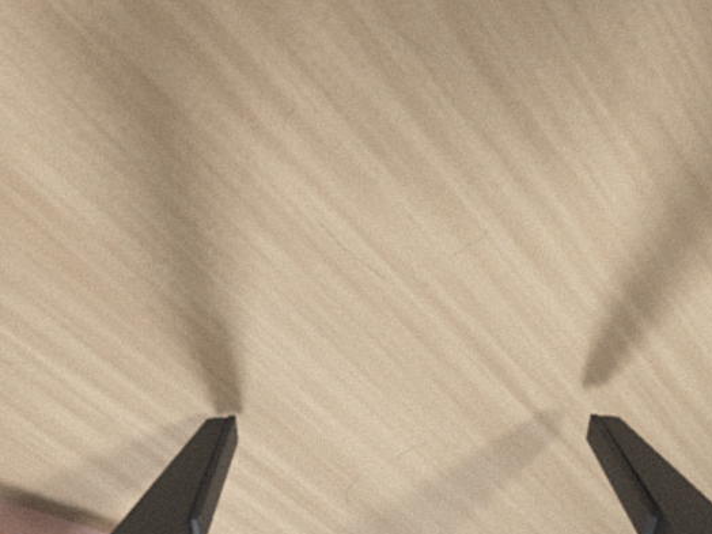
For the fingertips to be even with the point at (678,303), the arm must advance 11 millimeters.
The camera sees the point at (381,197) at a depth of 117 millimeters.
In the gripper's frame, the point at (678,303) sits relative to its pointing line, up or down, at 26 millimeters up.
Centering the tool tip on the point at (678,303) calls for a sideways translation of 62 millimeters right.
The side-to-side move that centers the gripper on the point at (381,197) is 7 millimeters left.
